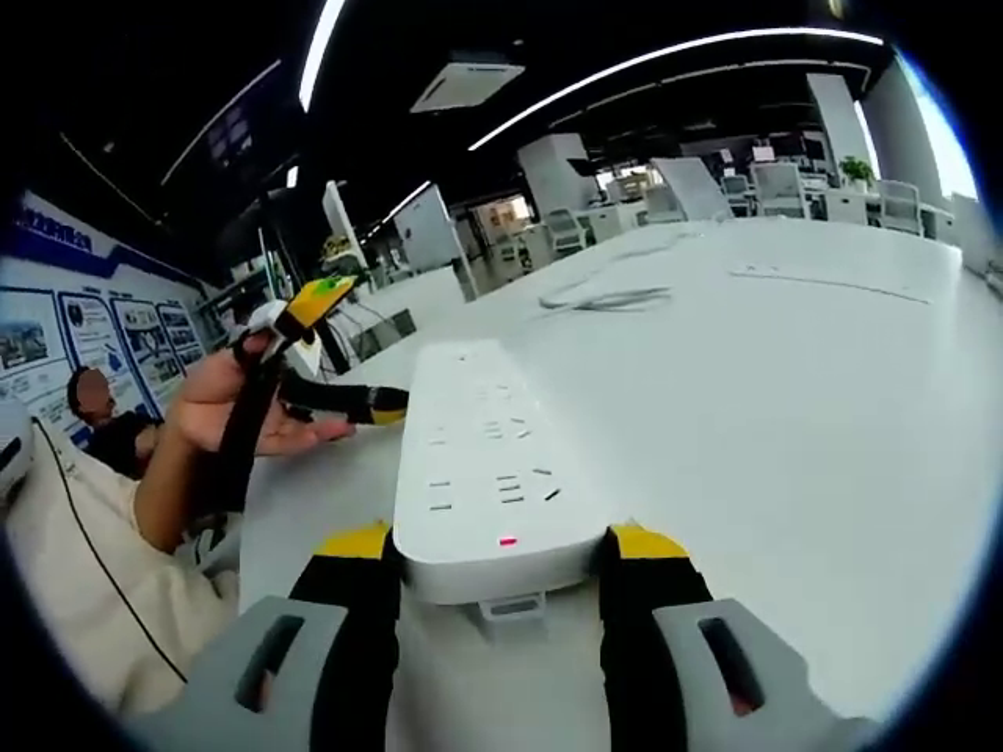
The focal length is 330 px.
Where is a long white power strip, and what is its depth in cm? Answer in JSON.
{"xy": [496, 516], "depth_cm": 9.9}
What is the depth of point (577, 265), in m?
0.653
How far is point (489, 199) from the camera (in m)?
5.300
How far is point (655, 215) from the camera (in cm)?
287.2
